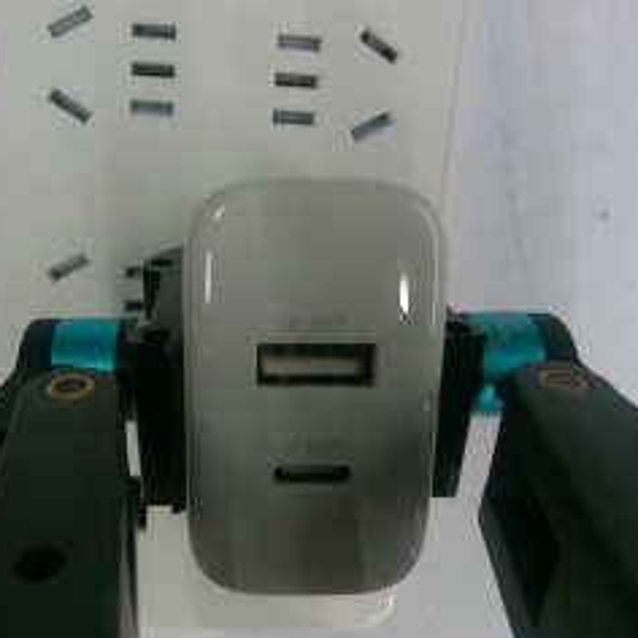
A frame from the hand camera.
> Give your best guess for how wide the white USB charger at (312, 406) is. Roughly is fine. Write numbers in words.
four centimetres
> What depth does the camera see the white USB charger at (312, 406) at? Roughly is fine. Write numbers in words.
eight centimetres
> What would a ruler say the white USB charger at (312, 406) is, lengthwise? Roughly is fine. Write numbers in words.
six centimetres
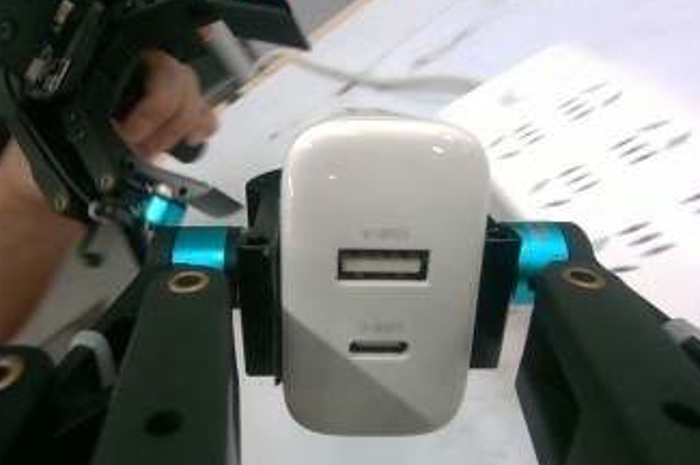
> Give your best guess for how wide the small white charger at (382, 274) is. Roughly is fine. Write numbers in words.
three centimetres
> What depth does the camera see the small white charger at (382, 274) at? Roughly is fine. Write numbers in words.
eight centimetres
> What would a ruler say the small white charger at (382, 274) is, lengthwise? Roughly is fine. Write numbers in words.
six centimetres
